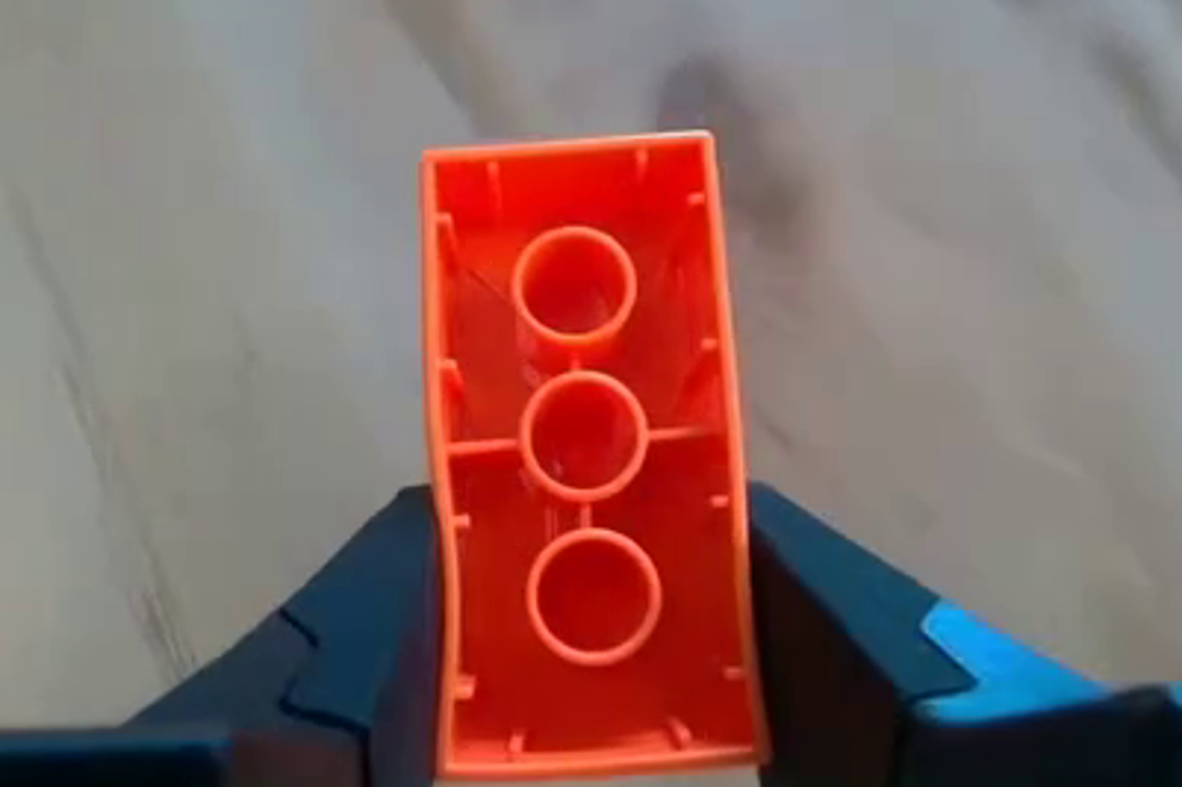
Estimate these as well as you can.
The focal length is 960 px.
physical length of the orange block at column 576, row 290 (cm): 6.2
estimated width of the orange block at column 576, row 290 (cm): 3.0
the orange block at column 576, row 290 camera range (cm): 10.3
